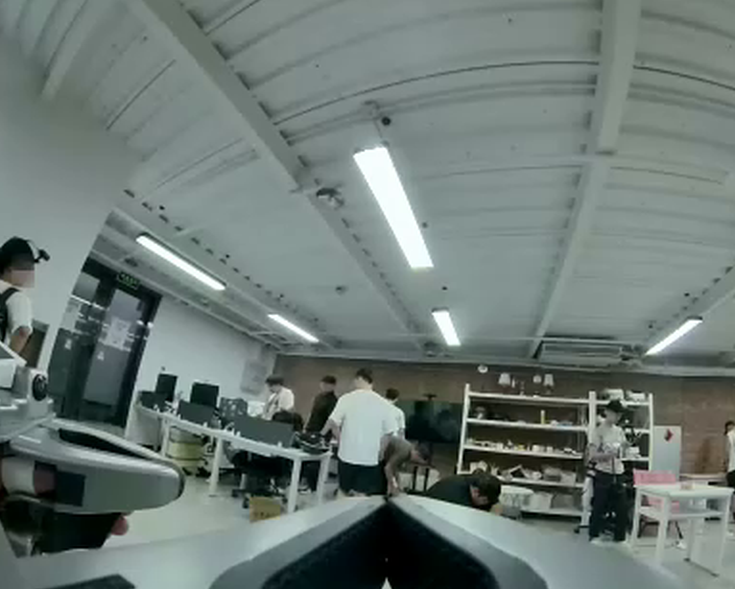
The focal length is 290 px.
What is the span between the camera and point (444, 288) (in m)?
3.490

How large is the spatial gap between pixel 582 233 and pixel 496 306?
1.825 m

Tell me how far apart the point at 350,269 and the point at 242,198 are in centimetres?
139.7

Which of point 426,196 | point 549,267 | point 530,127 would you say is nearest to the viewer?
point 530,127

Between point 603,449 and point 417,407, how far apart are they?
289.1 centimetres

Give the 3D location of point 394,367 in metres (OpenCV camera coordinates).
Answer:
(0.483, 1.315, 5.116)

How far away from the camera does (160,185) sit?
8.325ft

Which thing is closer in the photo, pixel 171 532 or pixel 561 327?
pixel 171 532

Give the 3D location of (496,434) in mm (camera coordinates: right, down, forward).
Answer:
(2033, 2155, 3932)

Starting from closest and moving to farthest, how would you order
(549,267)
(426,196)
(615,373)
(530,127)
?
(530,127) < (426,196) < (549,267) < (615,373)

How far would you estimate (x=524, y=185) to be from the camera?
1944 millimetres

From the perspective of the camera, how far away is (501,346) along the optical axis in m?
4.364

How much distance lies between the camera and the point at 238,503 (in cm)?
261.6

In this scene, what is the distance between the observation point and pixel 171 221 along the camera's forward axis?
304.8 cm

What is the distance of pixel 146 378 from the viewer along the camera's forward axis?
3.982 m

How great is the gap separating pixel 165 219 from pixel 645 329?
20.802 feet

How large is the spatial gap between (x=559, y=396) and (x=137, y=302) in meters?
7.051

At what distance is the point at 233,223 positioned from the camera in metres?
3.002

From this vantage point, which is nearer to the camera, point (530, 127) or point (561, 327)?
point (530, 127)

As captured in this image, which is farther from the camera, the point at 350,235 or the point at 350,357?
the point at 350,357

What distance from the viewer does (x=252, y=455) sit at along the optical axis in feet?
9.764

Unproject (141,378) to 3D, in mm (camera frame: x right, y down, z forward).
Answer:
(-3665, 1182, 3912)

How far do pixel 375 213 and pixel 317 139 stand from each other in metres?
0.820
